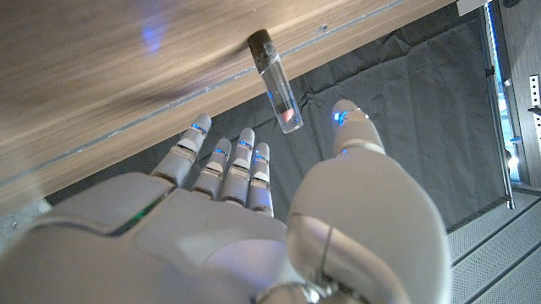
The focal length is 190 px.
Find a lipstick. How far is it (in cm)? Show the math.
Pixel: (276, 80)
Endpoints: (266, 84), (285, 77)
Size in the image = √((285 − 266)² + (84 − 77)²) = 20 px
True size ≈ 1.7 cm
Depth = focal length × true size ÷ size in the image = 190 × 1.7 ÷ 20 = 16.1 cm
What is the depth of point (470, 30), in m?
0.682
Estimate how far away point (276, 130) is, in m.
0.609
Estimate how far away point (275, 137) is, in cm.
61.2
